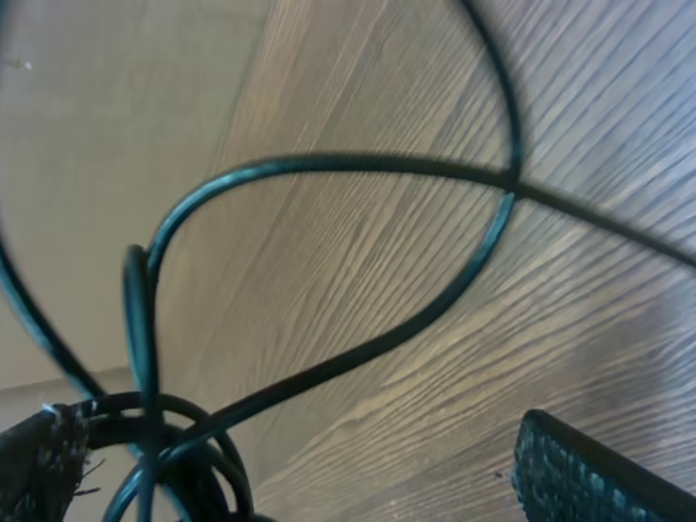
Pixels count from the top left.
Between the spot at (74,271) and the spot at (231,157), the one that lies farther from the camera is the spot at (74,271).
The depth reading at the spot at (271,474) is 568 millimeters.
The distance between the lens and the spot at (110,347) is 904 millimeters.
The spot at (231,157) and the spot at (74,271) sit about 322 millimeters from each other.
